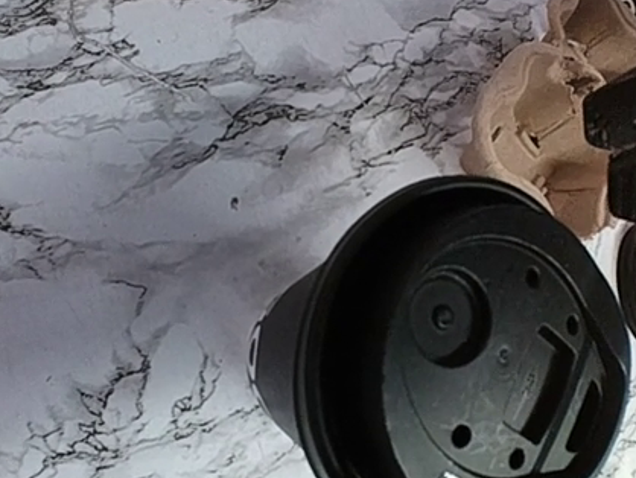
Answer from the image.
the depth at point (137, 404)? That's 181 mm.
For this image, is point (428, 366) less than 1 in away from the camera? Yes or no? No.
